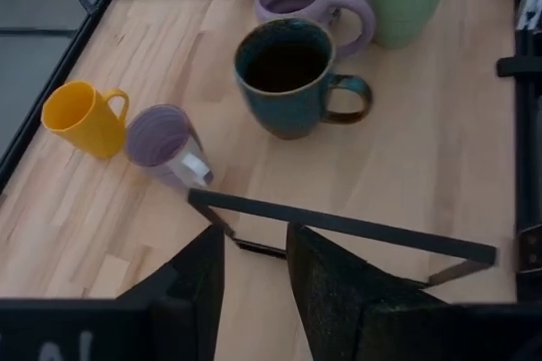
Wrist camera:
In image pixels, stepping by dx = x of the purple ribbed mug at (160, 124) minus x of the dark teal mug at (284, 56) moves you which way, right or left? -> left
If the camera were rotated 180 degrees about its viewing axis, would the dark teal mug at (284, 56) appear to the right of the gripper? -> no
